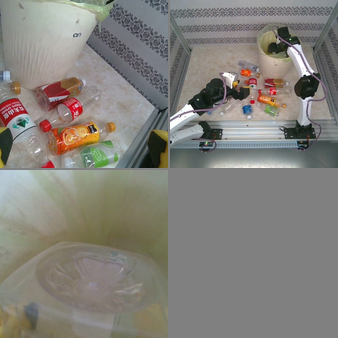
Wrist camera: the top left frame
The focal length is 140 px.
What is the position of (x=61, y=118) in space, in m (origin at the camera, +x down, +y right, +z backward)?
(0.096, -0.062, -0.381)

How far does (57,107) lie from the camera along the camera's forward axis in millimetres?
393

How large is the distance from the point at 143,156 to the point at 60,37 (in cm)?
44.7

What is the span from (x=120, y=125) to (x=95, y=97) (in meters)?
0.139

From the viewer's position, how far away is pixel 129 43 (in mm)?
719

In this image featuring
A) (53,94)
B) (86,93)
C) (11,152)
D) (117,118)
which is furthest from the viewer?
(117,118)

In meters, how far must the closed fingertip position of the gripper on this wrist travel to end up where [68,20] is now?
0.244

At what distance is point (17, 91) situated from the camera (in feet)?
1.264

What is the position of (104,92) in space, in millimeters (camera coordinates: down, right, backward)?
(36, 86, -583)

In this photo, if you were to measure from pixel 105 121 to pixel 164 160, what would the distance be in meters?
0.416

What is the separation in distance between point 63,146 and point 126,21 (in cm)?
64.3

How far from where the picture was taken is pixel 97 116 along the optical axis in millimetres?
485

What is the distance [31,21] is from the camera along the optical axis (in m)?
0.267

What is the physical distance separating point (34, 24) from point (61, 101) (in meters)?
0.225

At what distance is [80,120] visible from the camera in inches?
17.59

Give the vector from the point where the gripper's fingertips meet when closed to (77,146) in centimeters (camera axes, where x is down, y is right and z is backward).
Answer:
(12.1, -1.3, -24.9)

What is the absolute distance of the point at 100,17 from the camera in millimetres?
308

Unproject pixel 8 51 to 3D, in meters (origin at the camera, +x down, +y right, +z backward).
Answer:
(-0.087, -0.206, -0.365)

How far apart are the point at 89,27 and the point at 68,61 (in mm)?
110

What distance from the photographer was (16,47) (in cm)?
33.0

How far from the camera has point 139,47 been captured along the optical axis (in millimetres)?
691

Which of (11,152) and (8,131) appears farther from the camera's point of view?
(11,152)

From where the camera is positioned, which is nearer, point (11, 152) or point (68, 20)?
point (68, 20)

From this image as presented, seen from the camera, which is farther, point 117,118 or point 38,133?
point 117,118

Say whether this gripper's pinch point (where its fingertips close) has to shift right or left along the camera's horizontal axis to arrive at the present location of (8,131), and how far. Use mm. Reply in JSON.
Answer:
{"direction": "left", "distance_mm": 47}

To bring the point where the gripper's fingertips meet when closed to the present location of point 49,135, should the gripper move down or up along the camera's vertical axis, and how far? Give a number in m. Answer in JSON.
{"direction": "down", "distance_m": 0.090}

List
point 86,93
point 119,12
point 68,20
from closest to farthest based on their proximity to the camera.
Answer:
1. point 68,20
2. point 86,93
3. point 119,12
